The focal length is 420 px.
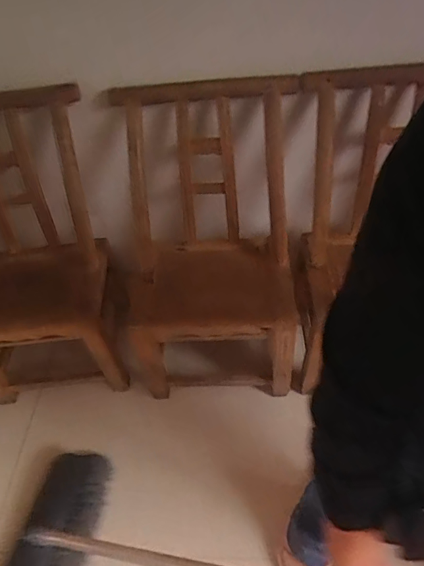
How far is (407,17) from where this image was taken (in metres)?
0.882

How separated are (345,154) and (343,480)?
0.909 metres

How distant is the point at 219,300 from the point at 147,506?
0.567 m

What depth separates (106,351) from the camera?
1175 millimetres

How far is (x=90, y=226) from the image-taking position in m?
1.471

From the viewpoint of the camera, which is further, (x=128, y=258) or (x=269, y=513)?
(x=128, y=258)

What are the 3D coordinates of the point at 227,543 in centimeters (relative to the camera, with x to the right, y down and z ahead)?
(3.9, 64.0, 102.8)

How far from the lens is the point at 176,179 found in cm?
125.5

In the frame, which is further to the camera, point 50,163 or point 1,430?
point 1,430

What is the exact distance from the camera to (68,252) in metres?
1.133

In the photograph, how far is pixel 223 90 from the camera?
0.972 metres

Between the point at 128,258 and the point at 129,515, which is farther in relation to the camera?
the point at 128,258

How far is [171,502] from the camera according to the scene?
3.601 feet

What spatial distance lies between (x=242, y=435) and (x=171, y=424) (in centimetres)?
21.2

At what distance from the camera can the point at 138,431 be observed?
4.000ft

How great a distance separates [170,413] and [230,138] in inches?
31.61

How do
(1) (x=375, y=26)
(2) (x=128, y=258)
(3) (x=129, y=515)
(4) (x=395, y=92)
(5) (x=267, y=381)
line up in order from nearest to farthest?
(1) (x=375, y=26), (4) (x=395, y=92), (3) (x=129, y=515), (5) (x=267, y=381), (2) (x=128, y=258)

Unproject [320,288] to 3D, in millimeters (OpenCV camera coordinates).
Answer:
(275, 15, 1061)

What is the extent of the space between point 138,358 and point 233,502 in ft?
1.534

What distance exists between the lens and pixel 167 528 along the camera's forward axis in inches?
41.30

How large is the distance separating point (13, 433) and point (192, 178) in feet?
3.212

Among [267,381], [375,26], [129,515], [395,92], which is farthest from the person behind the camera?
[267,381]

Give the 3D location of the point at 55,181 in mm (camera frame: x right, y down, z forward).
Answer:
(-451, -293, 1206)
